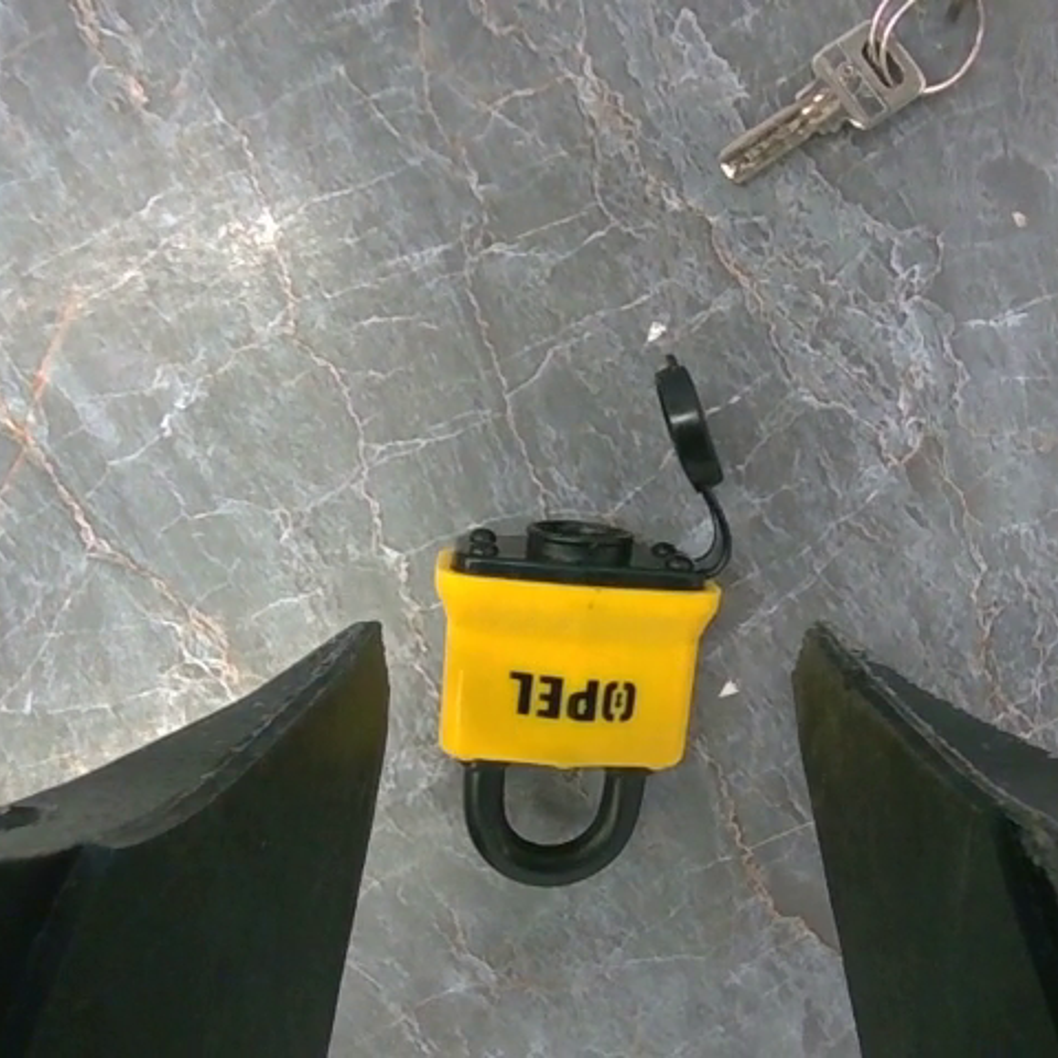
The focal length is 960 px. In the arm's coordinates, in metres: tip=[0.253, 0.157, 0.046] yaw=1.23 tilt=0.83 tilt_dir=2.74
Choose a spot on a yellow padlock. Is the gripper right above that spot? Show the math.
Yellow padlock: pixel (571, 671)
Where the gripper would land: (588, 628)
Gap right in the picture ~ -0.004 m
Gap up in the picture ~ -0.008 m
Picture right, in the arm's axes = (cos(yaw), sin(yaw)) = (cos(1.23), sin(1.23)) = (0.334, 0.942)
Picture up, in the arm's axes = (-sin(yaw), cos(yaw)) = (-0.942, 0.334)
Move = gap right * picture right + gap up * picture up = -0.004 * (0.334, 0.942) + (-0.008) * (-0.942, 0.334) = (0.006, -0.006) m
Target = tip + move = (0.253, 0.157) + (0.006, -0.006) = (0.259, 0.151) m
Length of the move = sqrt(0.006**2 + (-0.006)**2) = 0.008 m
Lined up (within 0.02 m)? 0.008 < 0.02, so yes
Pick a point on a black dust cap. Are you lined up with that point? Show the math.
Black dust cap: pixel (682, 419)
Where the gripper would land: (588, 628)
Gap right in the picture ~ 0.016 m
Gap up in the picture ~ 0.035 m
Picture right, in the arm's axes = (cos(yaw), sin(yaw)) = (cos(1.23), sin(1.23)) = (0.334, 0.942)
Picture up, in the arm's axes = (-sin(yaw), cos(yaw)) = (-0.942, 0.334)
Move = gap right * picture right + gap up * picture up = 0.016 * (0.334, 0.942) + 0.035 * (-0.942, 0.334) = (-0.028, 0.027) m
Target = tip + move = (0.253, 0.157) + (-0.028, 0.027) = (0.225, 0.184) m
Length of the move = sqrt((-0.028)**2 + 0.027**2) = 0.039 m
Lined up (within 0.02 m)? 0.039 >= 0.02, so no
